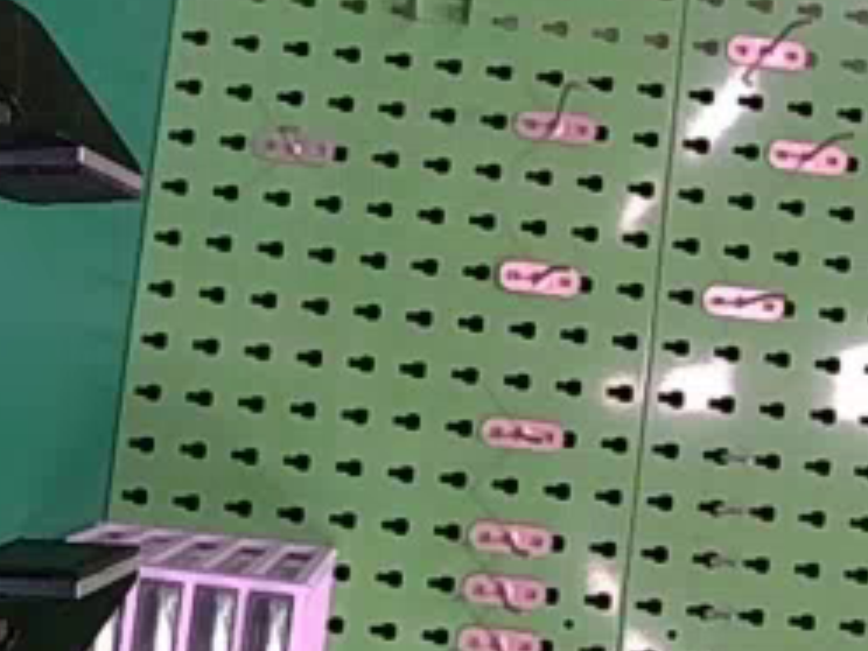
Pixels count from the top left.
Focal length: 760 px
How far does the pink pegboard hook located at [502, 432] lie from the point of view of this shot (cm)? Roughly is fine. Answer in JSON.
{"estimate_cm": 72}
